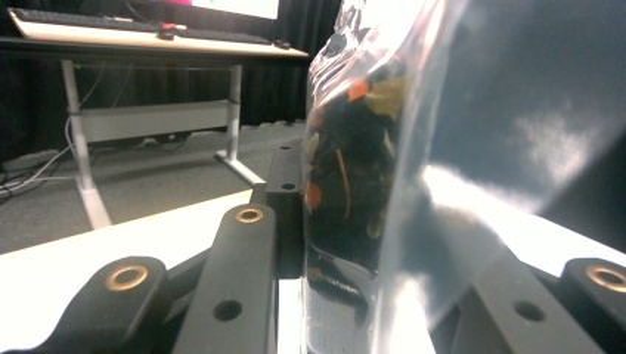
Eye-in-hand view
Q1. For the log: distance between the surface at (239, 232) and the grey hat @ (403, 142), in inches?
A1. Grey hat not found.

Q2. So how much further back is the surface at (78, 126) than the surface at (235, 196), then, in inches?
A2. Approximately 33.6 inches.

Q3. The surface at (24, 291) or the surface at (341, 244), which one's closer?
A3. The surface at (341, 244).

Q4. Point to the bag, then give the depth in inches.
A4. (353, 177), 2.9 inches

